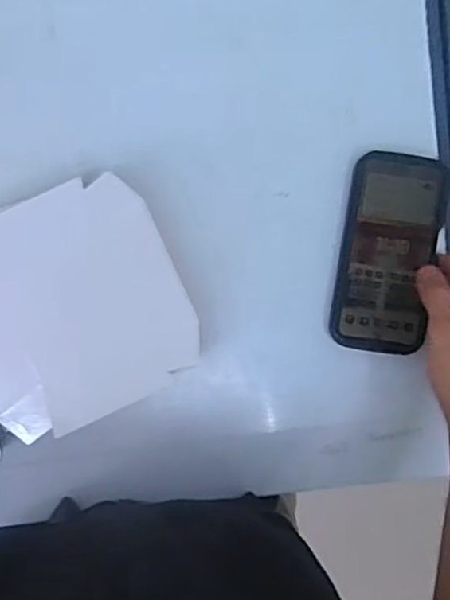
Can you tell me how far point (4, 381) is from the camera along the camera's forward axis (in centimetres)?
47.5

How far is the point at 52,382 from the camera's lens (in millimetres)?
481

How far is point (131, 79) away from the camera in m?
0.534

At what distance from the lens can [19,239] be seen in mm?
468

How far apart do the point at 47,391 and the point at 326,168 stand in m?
0.304

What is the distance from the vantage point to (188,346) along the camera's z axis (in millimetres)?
498

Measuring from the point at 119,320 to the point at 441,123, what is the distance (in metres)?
0.328

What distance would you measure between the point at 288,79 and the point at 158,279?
213mm

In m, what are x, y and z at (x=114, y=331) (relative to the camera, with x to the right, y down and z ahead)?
(-0.091, 0.025, 0.491)

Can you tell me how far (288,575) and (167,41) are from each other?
44.5cm

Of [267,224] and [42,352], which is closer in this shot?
[42,352]

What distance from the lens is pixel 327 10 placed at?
1.851ft

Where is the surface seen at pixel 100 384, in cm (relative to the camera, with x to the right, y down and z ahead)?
(-10.2, 6.9, 48.9)

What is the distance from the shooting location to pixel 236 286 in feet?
1.802

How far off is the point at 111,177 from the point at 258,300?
6.67 inches

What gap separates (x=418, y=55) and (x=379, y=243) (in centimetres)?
16.8

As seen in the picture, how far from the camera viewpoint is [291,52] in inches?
21.89

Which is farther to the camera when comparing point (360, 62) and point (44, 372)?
point (360, 62)

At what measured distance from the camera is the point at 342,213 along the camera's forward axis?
1.825 feet

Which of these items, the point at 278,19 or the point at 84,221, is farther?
the point at 278,19

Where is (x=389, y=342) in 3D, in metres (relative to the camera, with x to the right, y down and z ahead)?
(0.135, 0.036, 0.554)
